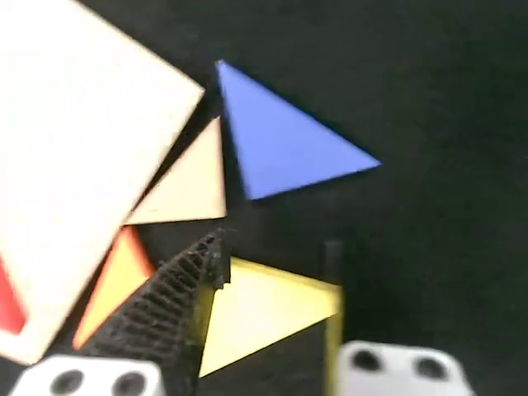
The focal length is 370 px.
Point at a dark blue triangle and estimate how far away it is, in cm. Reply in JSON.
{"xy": [280, 140], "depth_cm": 13.1}
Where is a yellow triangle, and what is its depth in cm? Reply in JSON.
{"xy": [264, 309], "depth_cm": 15.2}
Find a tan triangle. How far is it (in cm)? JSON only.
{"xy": [190, 186], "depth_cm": 13.4}
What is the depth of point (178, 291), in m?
0.102
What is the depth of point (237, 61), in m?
0.130
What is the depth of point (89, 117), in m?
0.124
